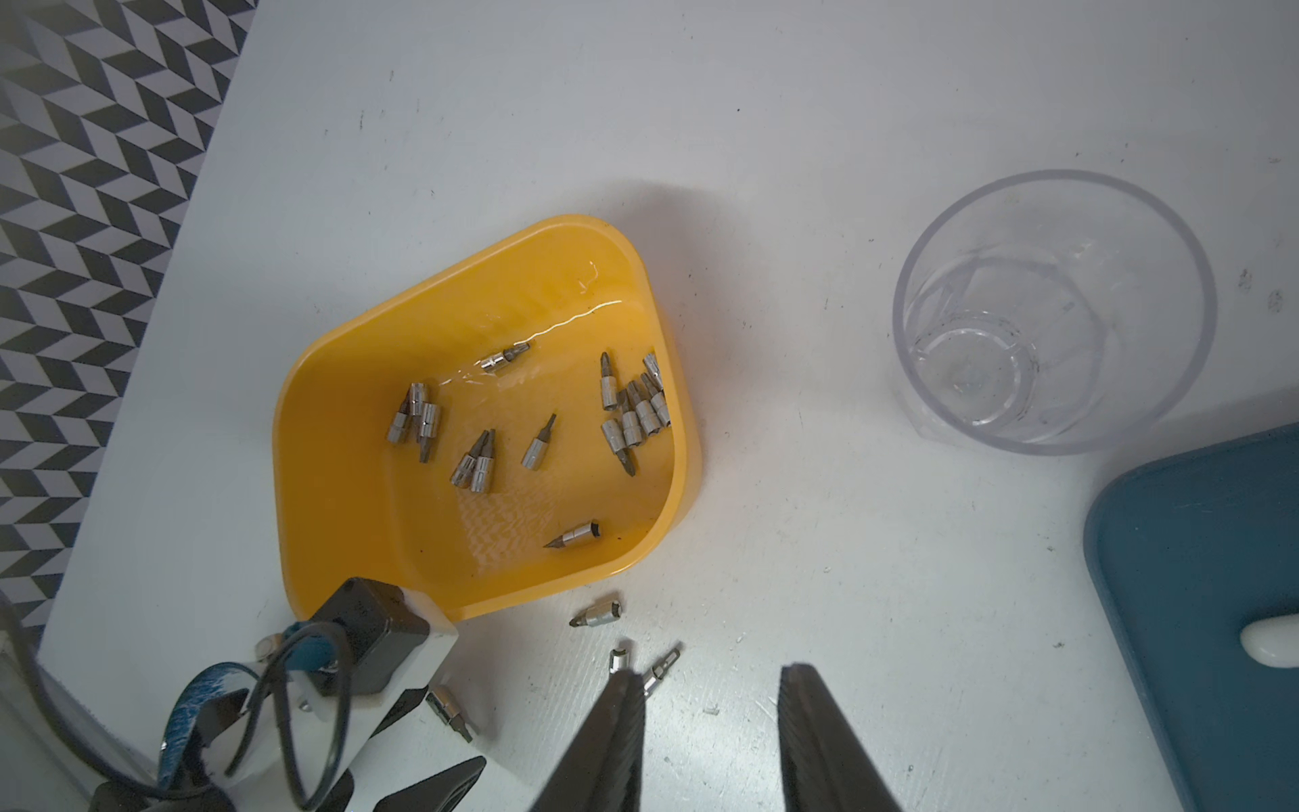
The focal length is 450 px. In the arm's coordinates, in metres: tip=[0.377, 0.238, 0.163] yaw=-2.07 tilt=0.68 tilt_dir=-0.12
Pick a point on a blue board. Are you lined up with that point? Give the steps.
Blue board: at (1193, 526)
Going straight down, the gripper lands at: (760, 571)
Error right in the image: about 0.179 m
Error up in the image: about 0.027 m
Image right, in the arm's axes = (cos(yaw), sin(yaw)) = (cos(-2.07), sin(-2.07)) = (-0.479, -0.878)
Image up, in the arm's axes = (-sin(yaw), cos(yaw)) = (0.878, -0.479)
Move = error right * image right + error up * image up = 0.179 * (-0.479, -0.878) + 0.027 * (0.878, -0.479) = (-0.062, -0.170) m
New position = tip + move = (0.377, 0.238) + (-0.062, -0.170) = (0.315, 0.068) m
Distance to move = sqrt((-0.062)^2 + (-0.170)^2) = 0.181 m
Lined up (within 0.02 m)? 0.181 >= 0.02, so no
